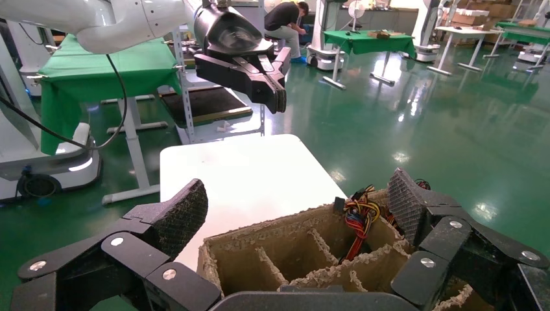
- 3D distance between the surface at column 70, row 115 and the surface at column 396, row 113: 2.98 m.
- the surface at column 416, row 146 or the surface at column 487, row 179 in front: The surface at column 487, row 179.
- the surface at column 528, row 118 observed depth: 3.23 m.
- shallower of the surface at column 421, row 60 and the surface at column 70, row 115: The surface at column 70, row 115.
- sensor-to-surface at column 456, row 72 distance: 4.61 m.
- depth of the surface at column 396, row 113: 3.18 m.
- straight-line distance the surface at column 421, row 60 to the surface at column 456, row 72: 0.91 m.
